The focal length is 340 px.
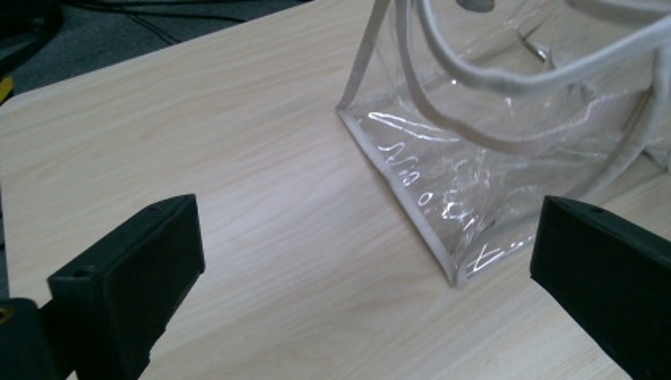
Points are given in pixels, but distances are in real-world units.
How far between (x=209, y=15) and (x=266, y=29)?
115.2cm

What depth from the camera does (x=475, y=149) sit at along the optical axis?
13.10 inches

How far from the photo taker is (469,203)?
30.7 cm

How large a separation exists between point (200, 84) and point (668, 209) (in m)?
0.468

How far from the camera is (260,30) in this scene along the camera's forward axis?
1.324 ft

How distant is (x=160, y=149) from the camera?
32.7cm

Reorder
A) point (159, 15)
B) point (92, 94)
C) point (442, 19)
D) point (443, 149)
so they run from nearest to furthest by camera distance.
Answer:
1. point (443, 149)
2. point (92, 94)
3. point (442, 19)
4. point (159, 15)

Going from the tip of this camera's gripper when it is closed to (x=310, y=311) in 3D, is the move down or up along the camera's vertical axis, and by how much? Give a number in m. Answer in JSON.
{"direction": "down", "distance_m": 0.086}

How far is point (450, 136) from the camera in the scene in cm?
33.9

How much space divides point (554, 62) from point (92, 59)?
1455 millimetres

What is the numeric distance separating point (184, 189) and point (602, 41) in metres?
0.496

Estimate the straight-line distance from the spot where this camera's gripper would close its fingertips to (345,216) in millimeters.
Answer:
187

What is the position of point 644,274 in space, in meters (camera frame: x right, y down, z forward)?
(0.055, 0.015, 0.060)

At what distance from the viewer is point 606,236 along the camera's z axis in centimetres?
6.7

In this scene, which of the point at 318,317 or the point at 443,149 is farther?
the point at 443,149

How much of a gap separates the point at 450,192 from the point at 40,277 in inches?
13.72

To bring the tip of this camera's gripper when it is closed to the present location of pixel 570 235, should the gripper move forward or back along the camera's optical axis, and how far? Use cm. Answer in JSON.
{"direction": "back", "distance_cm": 3.8}

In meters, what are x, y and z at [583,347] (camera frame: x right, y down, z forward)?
(0.187, 0.119, 0.257)

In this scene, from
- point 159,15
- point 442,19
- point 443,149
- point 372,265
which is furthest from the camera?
point 159,15

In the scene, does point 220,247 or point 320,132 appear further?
point 320,132

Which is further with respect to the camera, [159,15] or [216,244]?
[159,15]

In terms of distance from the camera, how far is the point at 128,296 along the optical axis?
2.41 inches

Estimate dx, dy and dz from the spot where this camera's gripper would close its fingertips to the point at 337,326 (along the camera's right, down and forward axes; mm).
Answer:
(-8, 96, 147)

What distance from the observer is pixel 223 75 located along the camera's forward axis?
1.217ft

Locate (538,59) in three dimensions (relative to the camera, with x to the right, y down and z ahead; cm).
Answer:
(23.2, -15.0, 39.0)

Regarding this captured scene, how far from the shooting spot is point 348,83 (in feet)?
1.180

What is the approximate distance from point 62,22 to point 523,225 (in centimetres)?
172.8
